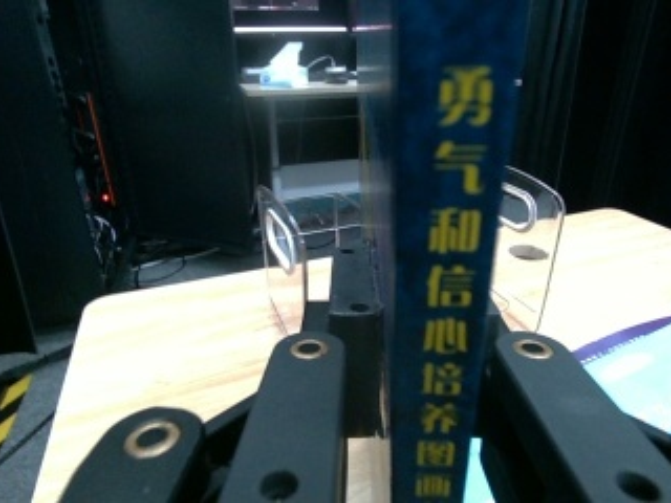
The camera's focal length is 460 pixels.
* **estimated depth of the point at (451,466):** 6.7 centimetres
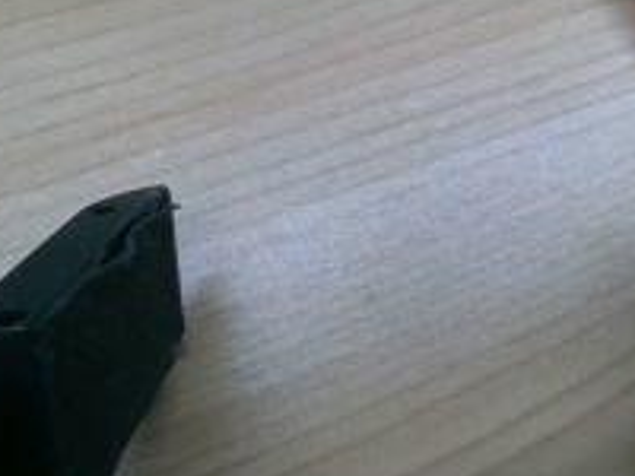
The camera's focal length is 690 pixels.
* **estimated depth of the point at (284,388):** 10.0 centimetres
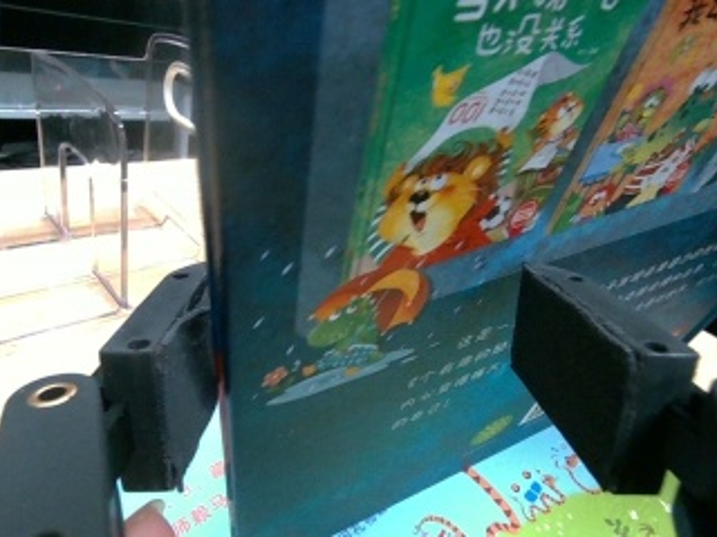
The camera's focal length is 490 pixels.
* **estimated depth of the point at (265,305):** 7.1 centimetres
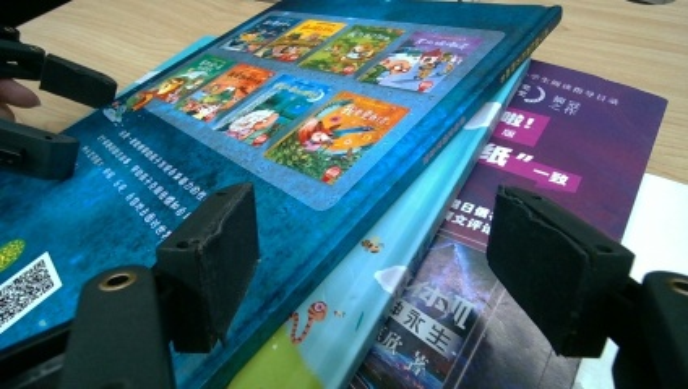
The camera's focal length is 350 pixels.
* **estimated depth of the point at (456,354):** 10.6 centimetres
